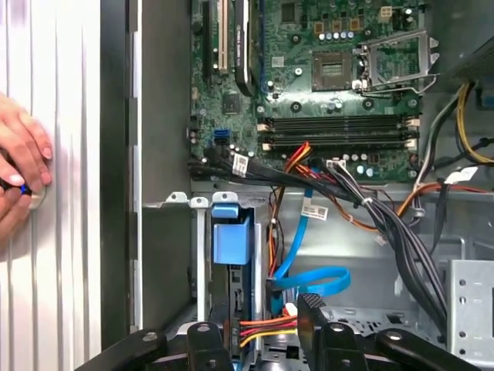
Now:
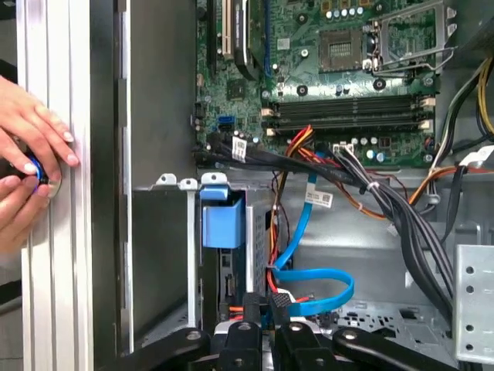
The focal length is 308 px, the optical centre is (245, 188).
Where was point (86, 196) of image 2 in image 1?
[73, 207]
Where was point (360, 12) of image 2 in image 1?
[350, 36]
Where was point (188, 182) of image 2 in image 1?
[199, 200]
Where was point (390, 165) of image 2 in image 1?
[378, 180]
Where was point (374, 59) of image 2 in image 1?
[363, 81]
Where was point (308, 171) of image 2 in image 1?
[305, 186]
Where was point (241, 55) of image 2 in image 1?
[242, 73]
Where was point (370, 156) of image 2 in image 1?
[361, 171]
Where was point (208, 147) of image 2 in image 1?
[204, 160]
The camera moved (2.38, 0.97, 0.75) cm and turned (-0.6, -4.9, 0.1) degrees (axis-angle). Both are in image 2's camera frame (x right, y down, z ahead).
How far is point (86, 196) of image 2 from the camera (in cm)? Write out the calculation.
Same point in image 1: (73, 207)
Lens distortion: small
Without the rotation = (73, 207) rotated by (0.6, 4.9, -0.1) degrees = (106, 203)
Parallax in x = 106 - 86 = 20 px
Pixels from centre = 106 - 245 = -139 px
Depth = (focal length * move right - pixels from centre * move ahead) / parallax = (308 * 2.38 - (-139) * 0.75) / 20 = (733.04 - (-104.25)) / 20 = 837.29 / 20 = 41.9 cm
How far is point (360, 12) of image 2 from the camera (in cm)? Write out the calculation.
Same point in image 1: (350, 36)
Lens distortion: small
Without the rotation = (350, 36) rotated by (0.6, 4.9, -0.1) degrees = (381, 26)
Parallax in x = 381 - 360 = 21 px
Pixels from centre = 381 - 245 = 136 px
Depth = (focal length * move right - pixels from centre * move ahead) / parallax = (308 * 2.38 - 136 * 0.75) / 21 = (733.04 - 102) / 21 = 631.04 / 21 = 30.0 cm
